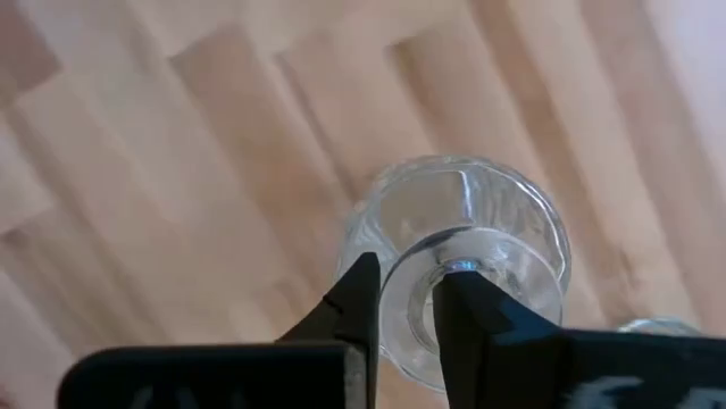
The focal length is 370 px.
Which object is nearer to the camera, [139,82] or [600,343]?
[600,343]

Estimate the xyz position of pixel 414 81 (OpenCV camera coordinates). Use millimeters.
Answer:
(22, -53, 156)

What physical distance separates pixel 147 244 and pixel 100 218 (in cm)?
2.4

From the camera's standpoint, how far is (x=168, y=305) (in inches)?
7.26

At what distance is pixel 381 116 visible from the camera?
0.160 m

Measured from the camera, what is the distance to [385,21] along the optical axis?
15.1 cm

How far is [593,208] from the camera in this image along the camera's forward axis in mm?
169

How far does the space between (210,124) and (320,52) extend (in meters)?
0.057

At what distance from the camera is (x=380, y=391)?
0.638ft

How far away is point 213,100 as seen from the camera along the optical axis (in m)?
0.160

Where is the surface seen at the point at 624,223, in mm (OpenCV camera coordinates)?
(123, 9, 170)

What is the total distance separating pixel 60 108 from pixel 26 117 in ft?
0.053

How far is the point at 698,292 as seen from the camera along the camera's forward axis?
0.584 ft

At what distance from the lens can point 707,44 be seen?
0.150 meters

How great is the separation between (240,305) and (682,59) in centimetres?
22.8

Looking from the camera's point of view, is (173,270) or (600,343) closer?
(600,343)

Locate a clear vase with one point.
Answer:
[455, 261]

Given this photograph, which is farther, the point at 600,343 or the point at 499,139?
the point at 499,139
